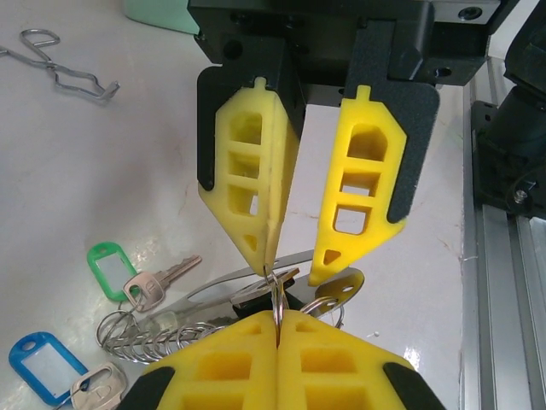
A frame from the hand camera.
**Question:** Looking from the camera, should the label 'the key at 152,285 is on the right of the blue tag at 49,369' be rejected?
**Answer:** no

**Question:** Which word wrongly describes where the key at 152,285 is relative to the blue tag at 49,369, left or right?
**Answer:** left

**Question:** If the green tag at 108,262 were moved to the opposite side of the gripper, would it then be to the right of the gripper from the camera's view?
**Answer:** yes

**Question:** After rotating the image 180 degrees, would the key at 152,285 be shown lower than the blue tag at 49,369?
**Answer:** yes

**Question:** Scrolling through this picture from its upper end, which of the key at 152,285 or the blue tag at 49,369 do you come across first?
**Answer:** the key

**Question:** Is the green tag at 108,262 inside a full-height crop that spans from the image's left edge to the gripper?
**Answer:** yes

